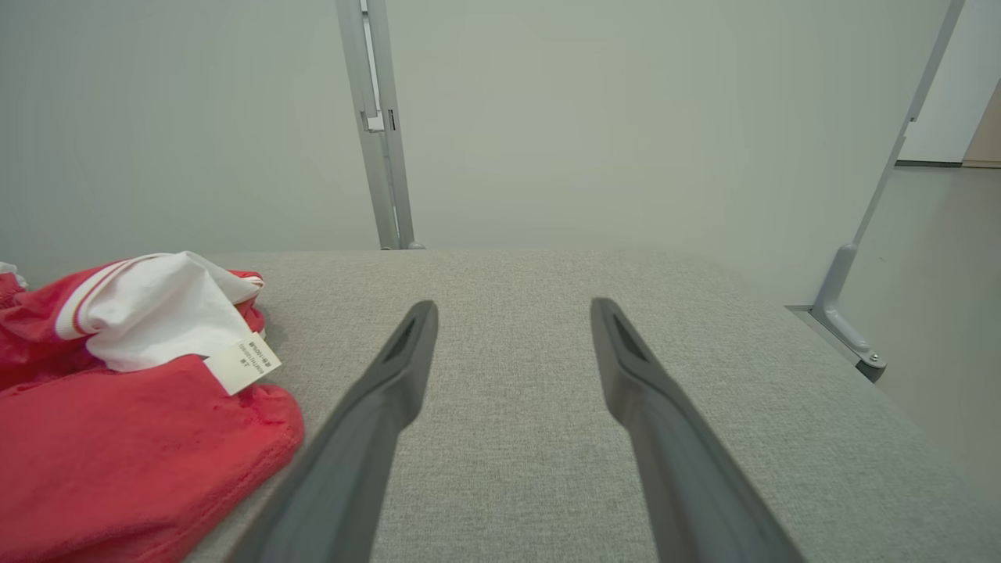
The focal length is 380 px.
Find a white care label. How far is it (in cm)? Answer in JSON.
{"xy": [241, 364], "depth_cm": 22.4}
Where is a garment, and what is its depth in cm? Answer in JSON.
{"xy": [137, 450], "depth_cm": 17.9}
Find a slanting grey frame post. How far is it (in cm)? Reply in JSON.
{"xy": [825, 311], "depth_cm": 90.0}
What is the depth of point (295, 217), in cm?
78.7
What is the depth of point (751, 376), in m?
0.29
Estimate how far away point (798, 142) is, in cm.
72.5
